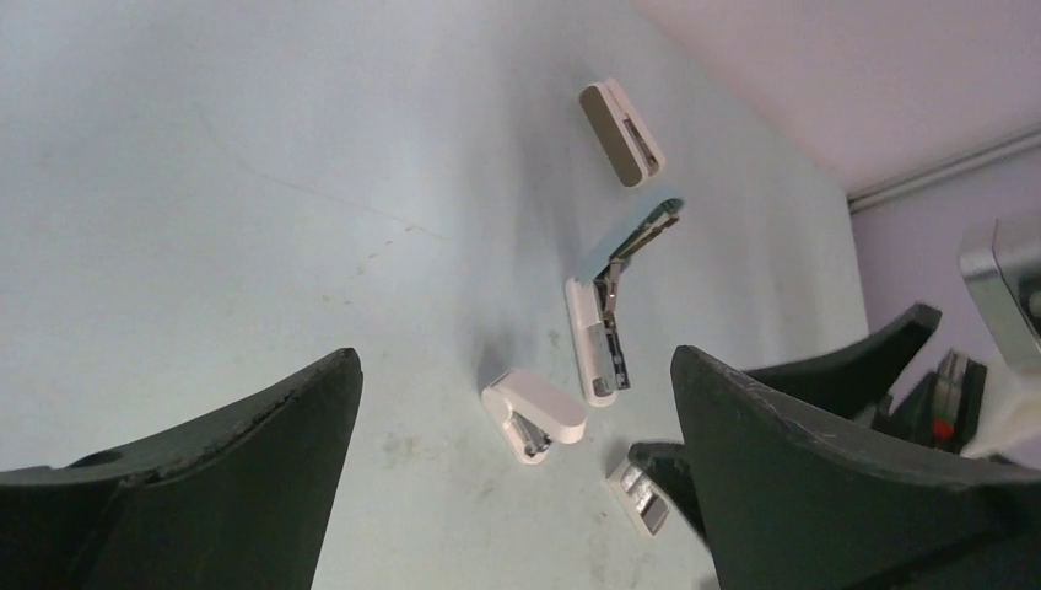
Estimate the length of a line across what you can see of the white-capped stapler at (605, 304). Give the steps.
True span: about 14.7 cm
Endpoints: (581, 387), (637, 200)
Span in the image = sqrt((637 - 581)^2 + (387 - 200)^2) = 195 px
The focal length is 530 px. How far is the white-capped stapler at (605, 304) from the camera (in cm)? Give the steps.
Depth = focal length * true span / span in the image = 530 * 14.7 / 195 = 40.0 cm
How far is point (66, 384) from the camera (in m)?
0.23
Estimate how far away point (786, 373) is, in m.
0.25
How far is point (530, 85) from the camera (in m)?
0.47
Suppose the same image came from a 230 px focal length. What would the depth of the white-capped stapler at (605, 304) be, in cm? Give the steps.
Depth = focal length * true span / span in the image = 230 * 14.7 / 195 = 17.3 cm
